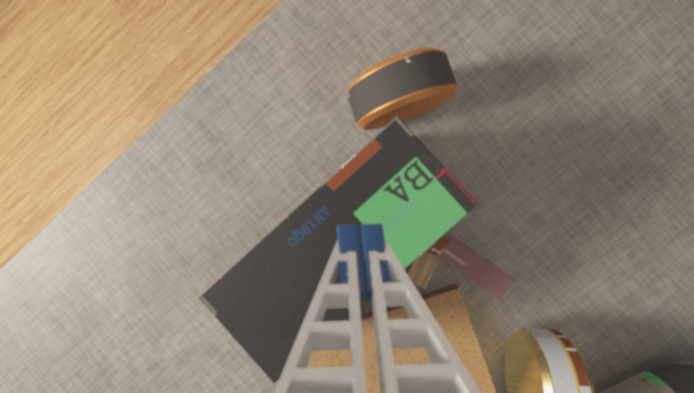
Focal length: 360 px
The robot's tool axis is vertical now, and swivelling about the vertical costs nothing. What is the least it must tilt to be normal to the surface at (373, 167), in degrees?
0°
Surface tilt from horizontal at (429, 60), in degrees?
29°
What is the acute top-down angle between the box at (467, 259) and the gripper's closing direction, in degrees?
36°
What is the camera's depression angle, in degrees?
86°
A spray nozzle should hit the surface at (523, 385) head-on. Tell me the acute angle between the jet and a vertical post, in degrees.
90°
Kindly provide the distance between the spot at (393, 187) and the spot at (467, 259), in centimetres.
11.2 cm
